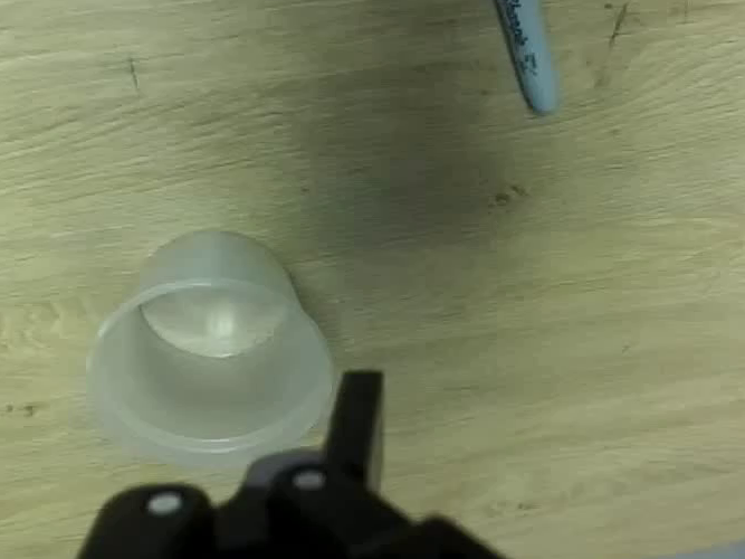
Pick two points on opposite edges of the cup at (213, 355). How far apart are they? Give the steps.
Actual span ≈ 11.7 cm
Edge pixels: (99, 421), (302, 304)
Span in the image = √((302 − 99)² + (421 − 304)²) = 234 px
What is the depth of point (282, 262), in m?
0.46
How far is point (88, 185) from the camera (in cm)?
41.2
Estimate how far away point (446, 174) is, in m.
0.45
